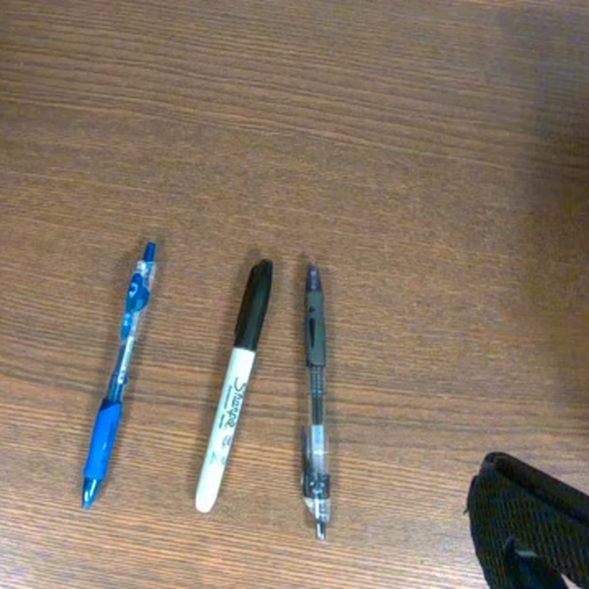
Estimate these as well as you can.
In the left-right direction, the Sharpie marker at column 259, row 285 is displaced from the claw by 2 cm right.
The off-center distance of the blue pen at column 110, row 414 from the gripper centerline is 6 cm left.
The approach depth from the fingertips to the Sharpie marker at column 259, row 285 is about 19 cm.
